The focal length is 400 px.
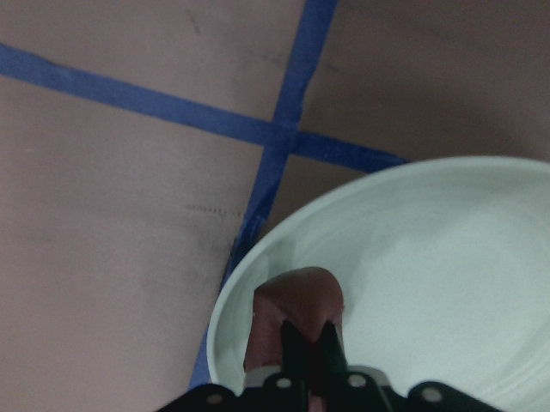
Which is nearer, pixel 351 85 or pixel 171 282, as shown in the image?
pixel 351 85

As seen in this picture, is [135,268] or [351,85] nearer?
[351,85]

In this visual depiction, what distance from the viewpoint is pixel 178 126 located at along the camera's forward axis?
0.495ft

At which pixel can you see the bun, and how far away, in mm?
[296, 300], 145 mm

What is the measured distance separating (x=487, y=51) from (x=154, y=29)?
0.115 metres

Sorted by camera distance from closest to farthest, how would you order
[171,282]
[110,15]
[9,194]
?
[110,15], [9,194], [171,282]

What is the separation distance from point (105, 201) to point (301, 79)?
0.311ft

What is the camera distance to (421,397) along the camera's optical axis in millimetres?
104

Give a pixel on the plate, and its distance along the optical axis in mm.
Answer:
(430,275), 183 mm

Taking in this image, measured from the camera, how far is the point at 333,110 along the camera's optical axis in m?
0.148

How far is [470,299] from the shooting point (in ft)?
0.629

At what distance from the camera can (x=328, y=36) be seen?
0.135m

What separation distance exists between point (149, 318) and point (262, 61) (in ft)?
0.453

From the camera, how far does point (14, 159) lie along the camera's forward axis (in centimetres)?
15.7

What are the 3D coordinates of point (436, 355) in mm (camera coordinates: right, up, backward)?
(84, -80, -212)

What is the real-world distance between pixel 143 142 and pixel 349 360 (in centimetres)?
15.3

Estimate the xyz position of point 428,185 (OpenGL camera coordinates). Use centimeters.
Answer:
(5.8, 0.8, -15.5)

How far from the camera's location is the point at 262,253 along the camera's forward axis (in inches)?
6.38

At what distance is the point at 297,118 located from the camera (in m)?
0.150
